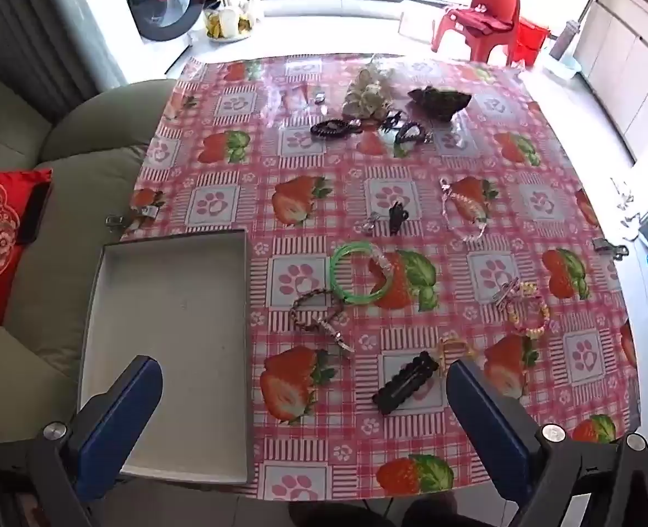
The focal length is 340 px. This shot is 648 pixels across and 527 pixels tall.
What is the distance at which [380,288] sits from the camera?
0.40m

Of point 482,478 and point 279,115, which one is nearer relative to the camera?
point 482,478

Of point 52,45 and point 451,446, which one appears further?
point 52,45

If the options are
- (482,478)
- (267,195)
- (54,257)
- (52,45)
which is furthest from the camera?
(52,45)

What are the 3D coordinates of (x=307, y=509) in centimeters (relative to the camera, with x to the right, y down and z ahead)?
(-2.9, 58.6, 65.8)

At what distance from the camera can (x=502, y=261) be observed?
414 millimetres

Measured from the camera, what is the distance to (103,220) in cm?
57.6

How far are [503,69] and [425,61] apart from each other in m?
0.21

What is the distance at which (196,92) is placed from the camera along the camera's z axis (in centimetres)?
60.7

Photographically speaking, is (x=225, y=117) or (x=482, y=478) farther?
(x=225, y=117)

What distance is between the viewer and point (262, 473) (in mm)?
308

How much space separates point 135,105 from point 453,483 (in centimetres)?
95.0

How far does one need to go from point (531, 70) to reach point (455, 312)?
7.043 feet

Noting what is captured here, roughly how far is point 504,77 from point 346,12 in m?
1.89

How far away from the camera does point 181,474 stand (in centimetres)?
29.2

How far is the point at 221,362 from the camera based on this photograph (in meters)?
0.36

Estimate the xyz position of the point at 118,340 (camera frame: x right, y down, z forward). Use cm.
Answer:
(-26.1, 10.0, 36.9)

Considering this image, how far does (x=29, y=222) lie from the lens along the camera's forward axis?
1.878 ft

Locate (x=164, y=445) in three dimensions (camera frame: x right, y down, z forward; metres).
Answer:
(-0.177, 0.207, 0.314)

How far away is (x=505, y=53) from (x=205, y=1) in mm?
1907

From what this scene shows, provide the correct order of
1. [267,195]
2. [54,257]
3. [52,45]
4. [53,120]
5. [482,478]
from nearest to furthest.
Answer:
[482,478], [267,195], [54,257], [52,45], [53,120]

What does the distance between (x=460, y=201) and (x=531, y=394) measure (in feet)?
0.93

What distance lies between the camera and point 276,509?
70.5 centimetres
